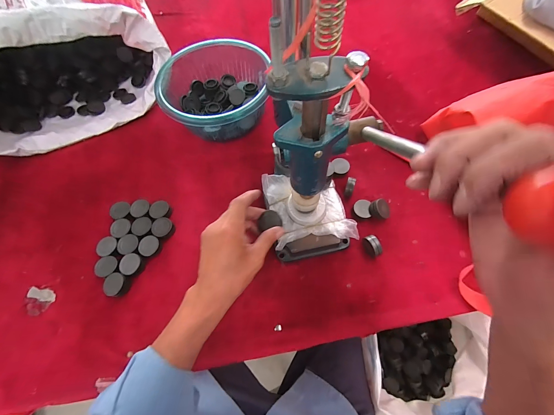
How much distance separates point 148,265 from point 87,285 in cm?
9.9

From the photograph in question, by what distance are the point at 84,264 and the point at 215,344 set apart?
0.836ft

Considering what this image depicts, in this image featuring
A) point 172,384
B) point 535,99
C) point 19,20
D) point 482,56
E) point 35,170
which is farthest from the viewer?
point 482,56

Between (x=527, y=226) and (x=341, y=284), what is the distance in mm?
282

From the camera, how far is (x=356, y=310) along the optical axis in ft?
1.186

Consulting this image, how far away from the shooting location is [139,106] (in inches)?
21.39

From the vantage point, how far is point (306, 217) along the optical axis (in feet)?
1.210

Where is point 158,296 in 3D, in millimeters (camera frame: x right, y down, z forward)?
(-177, 134, 380)

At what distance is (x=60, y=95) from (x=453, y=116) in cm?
77.8

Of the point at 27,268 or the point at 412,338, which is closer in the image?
the point at 27,268

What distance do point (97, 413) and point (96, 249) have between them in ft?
0.750

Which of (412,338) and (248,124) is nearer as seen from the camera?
(248,124)

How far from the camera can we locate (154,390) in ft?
0.856

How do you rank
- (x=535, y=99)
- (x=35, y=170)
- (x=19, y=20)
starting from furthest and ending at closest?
(x=35, y=170)
(x=19, y=20)
(x=535, y=99)

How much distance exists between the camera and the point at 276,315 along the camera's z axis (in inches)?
14.24

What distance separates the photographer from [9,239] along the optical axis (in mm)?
438

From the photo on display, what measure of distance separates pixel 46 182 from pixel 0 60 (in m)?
0.290

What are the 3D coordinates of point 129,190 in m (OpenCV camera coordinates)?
(-0.269, -0.030, 0.461)

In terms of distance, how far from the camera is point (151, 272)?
0.390m

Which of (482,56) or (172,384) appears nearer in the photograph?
(172,384)

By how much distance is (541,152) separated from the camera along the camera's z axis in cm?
11.4

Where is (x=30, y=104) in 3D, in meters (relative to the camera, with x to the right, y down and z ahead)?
(-0.528, -0.221, 0.541)

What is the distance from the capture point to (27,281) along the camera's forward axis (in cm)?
39.7
